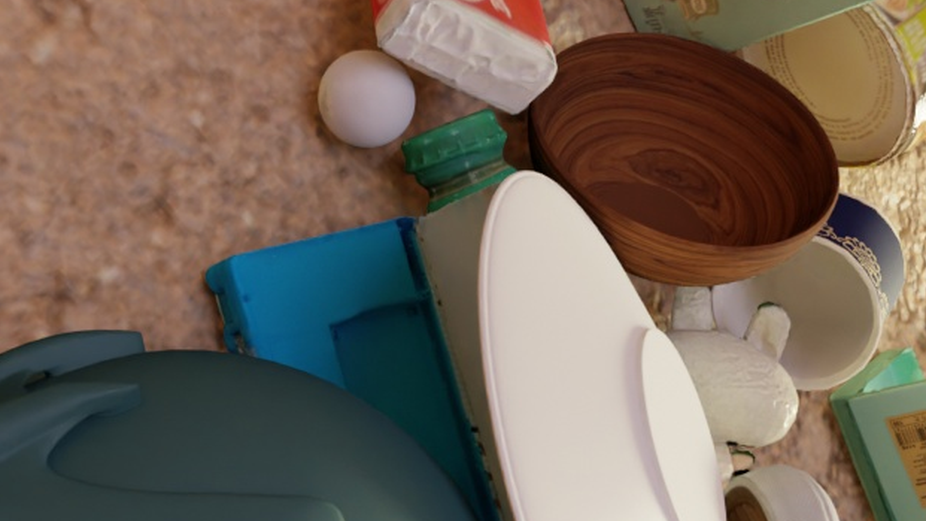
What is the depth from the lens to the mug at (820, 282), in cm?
71.6
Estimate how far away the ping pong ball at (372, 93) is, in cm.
57.1
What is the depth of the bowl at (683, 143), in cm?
64.7
